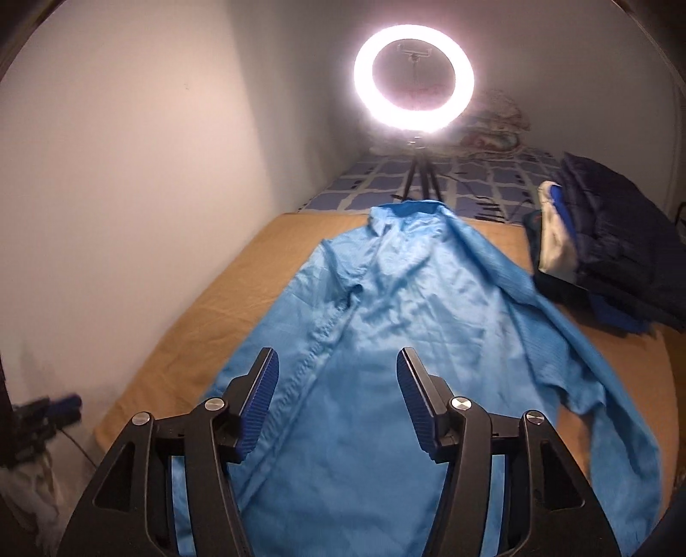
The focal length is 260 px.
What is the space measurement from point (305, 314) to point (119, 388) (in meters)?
0.455

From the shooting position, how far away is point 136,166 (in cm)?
37.2

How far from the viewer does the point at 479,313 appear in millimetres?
313

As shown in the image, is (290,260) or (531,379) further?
(290,260)

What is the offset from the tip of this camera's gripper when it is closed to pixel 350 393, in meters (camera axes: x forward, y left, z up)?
(0.148, -0.012, -0.081)

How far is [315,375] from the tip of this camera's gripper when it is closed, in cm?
18.9

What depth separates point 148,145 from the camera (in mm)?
378

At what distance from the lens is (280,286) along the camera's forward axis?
1.489 ft

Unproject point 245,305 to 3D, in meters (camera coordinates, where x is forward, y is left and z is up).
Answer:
(0.435, 0.158, -0.031)

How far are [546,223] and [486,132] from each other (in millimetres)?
854

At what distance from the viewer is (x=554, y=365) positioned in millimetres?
229

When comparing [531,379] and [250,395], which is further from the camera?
[531,379]

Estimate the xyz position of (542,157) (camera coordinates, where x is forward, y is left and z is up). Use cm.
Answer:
(86.6, -95.3, 60.7)

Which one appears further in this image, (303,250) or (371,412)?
(303,250)

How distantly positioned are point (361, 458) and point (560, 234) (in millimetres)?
371

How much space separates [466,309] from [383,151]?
40.40 inches

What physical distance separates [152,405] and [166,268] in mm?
302

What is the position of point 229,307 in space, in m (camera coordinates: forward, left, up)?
(0.437, 0.189, -0.036)

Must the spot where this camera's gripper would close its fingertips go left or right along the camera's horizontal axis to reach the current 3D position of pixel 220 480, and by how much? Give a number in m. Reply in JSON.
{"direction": "left", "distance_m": 0.028}

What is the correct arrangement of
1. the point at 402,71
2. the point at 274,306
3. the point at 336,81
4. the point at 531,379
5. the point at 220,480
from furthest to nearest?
the point at 336,81 > the point at 402,71 > the point at 274,306 > the point at 531,379 > the point at 220,480

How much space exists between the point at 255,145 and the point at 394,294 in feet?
1.850

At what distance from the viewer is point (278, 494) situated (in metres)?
0.199

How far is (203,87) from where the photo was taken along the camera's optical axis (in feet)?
1.423

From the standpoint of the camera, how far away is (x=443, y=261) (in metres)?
0.416

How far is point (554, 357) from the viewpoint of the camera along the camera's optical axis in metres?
0.236

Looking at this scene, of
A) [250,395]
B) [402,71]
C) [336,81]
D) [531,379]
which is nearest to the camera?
[250,395]

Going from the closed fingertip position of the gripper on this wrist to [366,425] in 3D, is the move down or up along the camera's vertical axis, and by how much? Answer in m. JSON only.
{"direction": "down", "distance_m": 0.105}
